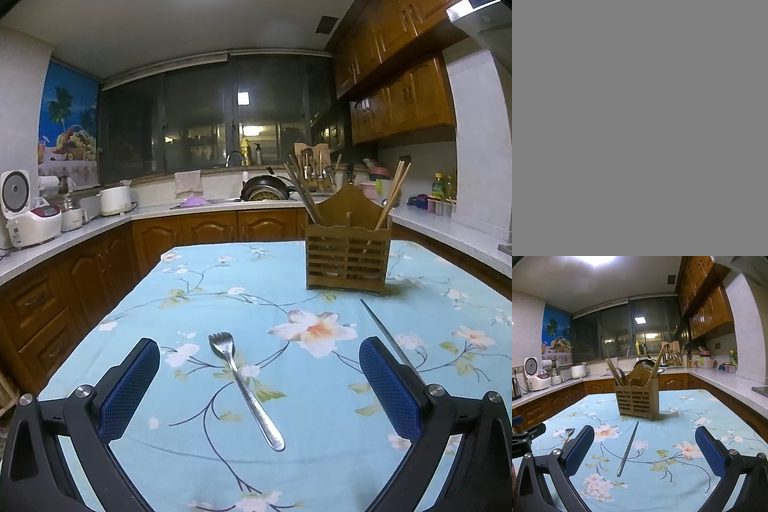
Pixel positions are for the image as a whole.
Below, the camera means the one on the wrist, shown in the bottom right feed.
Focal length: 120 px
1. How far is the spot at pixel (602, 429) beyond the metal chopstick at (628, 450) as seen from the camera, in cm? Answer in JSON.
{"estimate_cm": 10}
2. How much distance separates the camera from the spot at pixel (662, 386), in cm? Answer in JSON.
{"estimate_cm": 146}
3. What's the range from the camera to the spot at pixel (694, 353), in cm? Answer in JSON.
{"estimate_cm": 180}
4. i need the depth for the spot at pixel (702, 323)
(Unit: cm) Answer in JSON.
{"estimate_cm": 127}
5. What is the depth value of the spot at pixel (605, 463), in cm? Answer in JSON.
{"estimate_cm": 21}
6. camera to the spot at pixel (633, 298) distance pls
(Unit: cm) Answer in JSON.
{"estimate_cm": 191}
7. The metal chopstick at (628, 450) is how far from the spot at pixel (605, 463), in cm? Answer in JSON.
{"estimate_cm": 6}
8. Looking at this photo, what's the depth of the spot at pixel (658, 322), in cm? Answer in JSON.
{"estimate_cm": 198}
